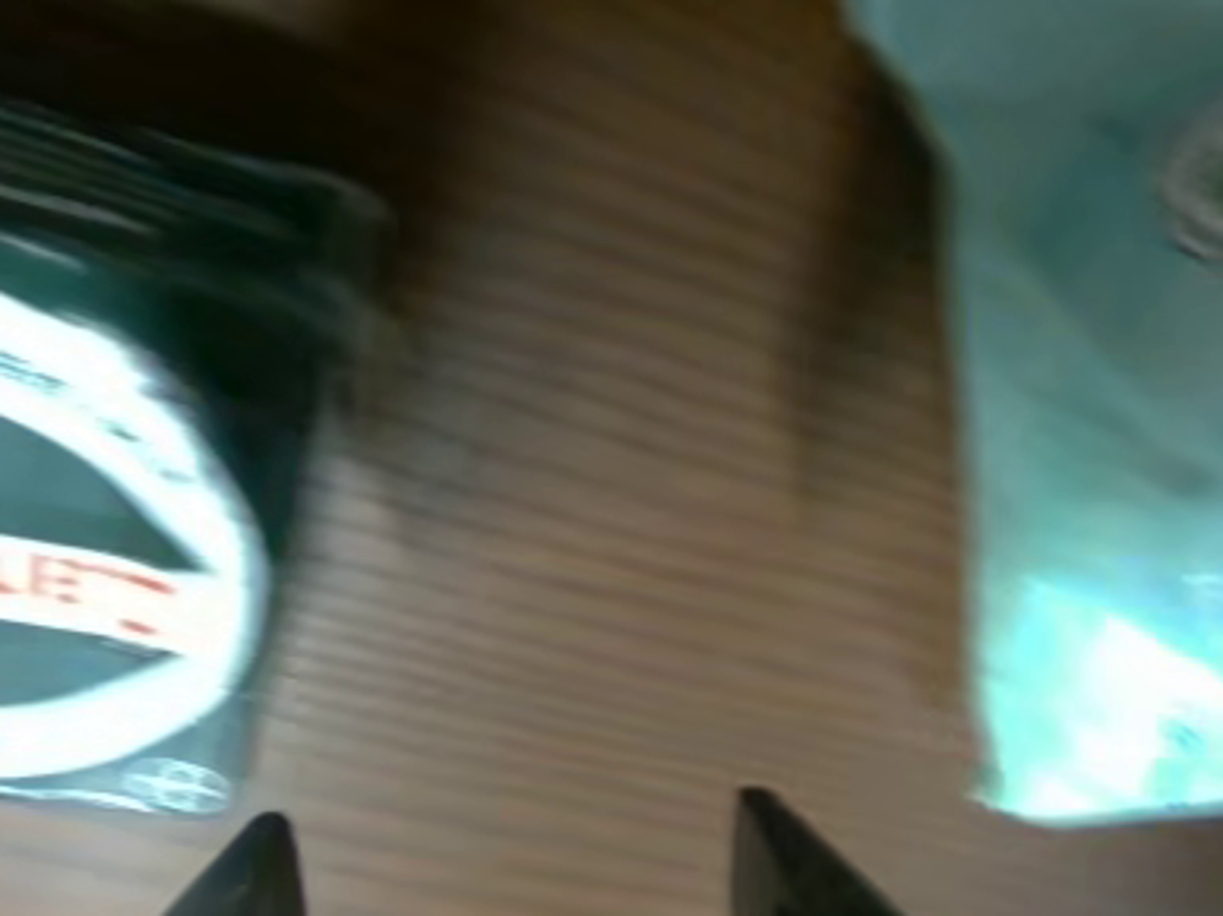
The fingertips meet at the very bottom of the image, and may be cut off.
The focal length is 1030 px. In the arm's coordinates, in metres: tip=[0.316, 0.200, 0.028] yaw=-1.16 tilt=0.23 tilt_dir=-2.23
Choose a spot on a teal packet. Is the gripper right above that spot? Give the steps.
Teal packet: pixel (1218, 112)
Where the gripper would land: (455, 619)
Gap right in the picture ≈ 0.048 m
Gap up in the picture ≈ 0.066 m
Picture right, in the arm's axes = (cos(yaw), sin(yaw)) = (cos(-1.16), sin(-1.16)) = (0.399, -0.917)
Picture up, in the arm's axes = (-sin(yaw), cos(yaw)) = (0.917, 0.399)
Move = gap right · picture right + gap up · picture up = 0.048 · (0.399, -0.917) + 0.066 · (0.917, 0.399) = (0.080, -0.018) m
Target = tip + move = (0.316, 0.200) + (0.080, -0.018) = (0.396, 0.182) m
Distance to move = √(0.080² + (-0.018)²) = 0.082 m
Lined up (within 0.02 m)? 0.082 ≥ 0.02, so no
